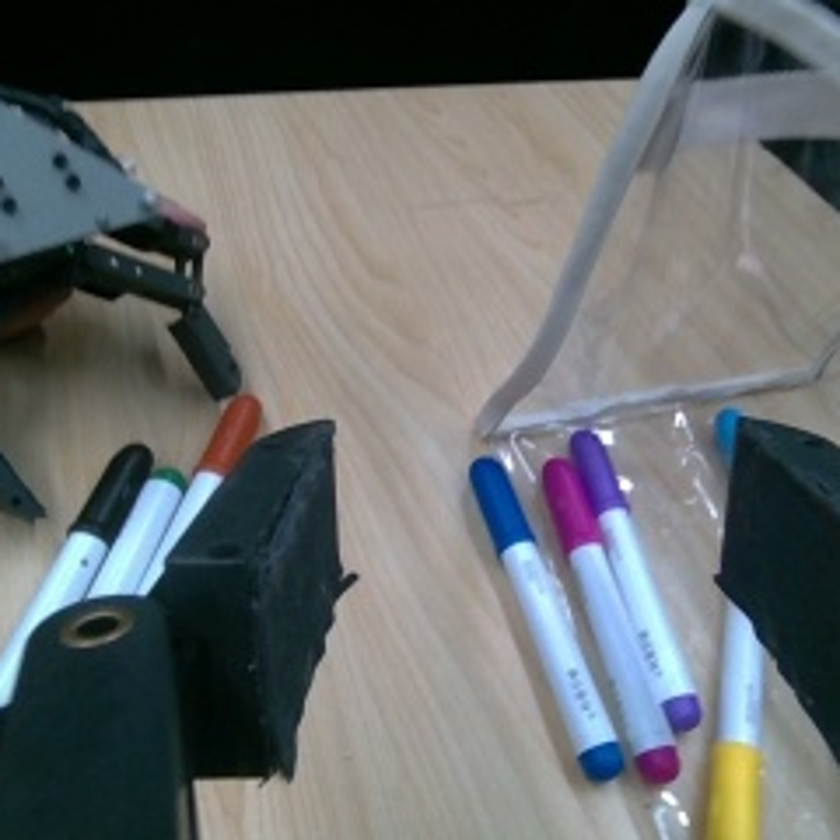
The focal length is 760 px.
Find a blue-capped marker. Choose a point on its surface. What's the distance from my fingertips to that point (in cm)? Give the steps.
Where the fingertips would meet: pixel (527, 479), depth ≈ 11.2 cm
Blue-capped marker: pixel (537, 589), depth ≈ 28.8 cm
Ahead = object depth - fingertip depth = 28.8 - 11.2 = 17.6 cm
Right of the fingertips ≈ 1.8 cm
Down from the fingertips ≈ 5.5 cm
Total distance = √(ahead² + right² + down²) = √(17.6² + 1.8² + 5.5²) = 18.5 cm
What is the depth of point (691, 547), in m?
0.330
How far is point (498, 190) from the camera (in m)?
0.499
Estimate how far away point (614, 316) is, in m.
0.426
